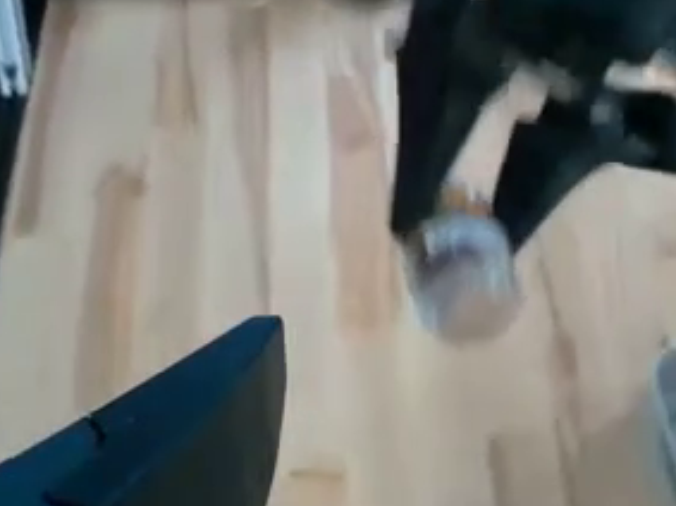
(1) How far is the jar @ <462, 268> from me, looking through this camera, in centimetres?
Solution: 29.5
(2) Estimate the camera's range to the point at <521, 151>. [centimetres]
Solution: 34.1
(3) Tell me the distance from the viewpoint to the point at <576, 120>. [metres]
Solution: 0.311
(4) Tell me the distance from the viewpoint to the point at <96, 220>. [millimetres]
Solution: 573
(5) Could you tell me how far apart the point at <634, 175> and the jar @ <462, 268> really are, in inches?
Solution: 12.7
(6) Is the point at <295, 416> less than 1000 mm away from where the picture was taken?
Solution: yes
